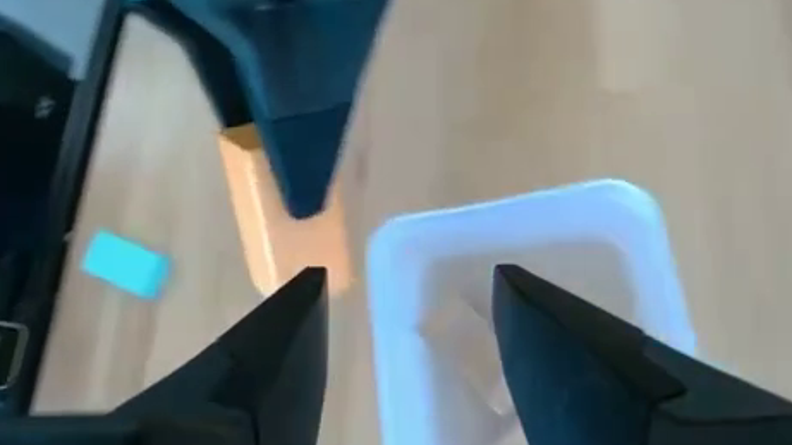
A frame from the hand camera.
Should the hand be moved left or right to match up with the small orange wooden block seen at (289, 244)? Left
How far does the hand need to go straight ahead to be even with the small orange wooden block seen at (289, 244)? About 7.3 centimetres
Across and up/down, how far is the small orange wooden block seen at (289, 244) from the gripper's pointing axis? Left by 3.7 centimetres, down by 2.3 centimetres
